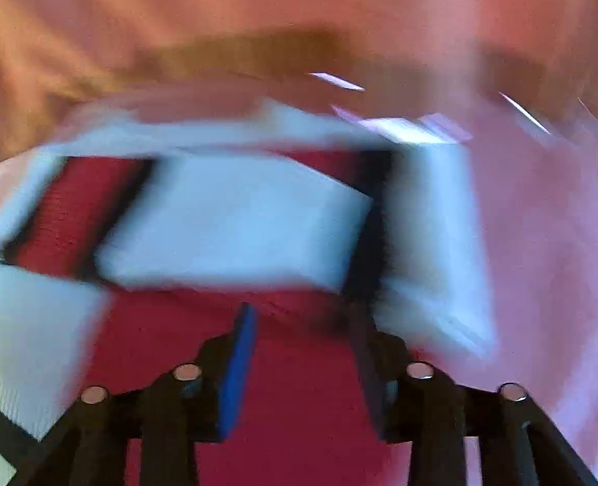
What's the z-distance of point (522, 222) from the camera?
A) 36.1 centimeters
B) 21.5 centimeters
B
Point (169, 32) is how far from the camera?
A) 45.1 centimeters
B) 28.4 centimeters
B
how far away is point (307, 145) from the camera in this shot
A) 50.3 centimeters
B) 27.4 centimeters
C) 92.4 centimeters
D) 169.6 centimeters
B
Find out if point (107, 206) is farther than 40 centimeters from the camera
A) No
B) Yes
A
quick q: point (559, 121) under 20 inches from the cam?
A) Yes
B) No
A
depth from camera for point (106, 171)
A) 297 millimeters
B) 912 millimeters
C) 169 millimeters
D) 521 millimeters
A
